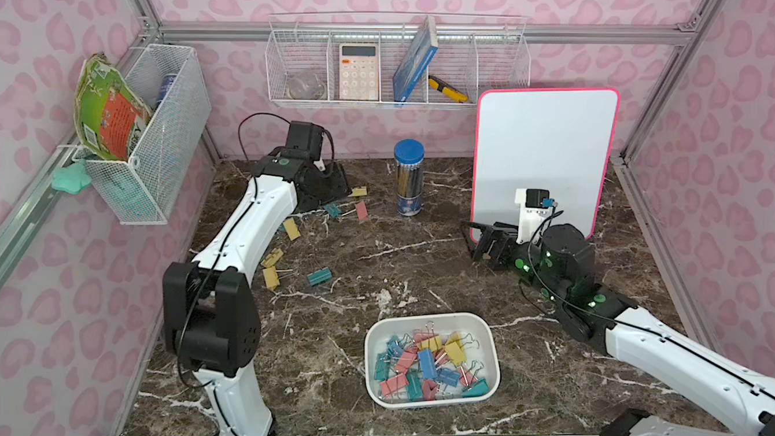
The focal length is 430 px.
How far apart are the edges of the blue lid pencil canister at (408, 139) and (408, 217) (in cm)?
21.8
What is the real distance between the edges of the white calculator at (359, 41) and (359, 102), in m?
0.131
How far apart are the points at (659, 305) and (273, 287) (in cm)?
84.5
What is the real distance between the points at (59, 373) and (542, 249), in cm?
80.8
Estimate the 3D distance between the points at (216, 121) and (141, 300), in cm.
49.4
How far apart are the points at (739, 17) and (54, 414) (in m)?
1.456
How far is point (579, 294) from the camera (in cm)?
61.5
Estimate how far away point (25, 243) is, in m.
0.612
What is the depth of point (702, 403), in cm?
48.2
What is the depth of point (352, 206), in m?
1.119
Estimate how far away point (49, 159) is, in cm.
68.5
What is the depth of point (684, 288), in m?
1.007
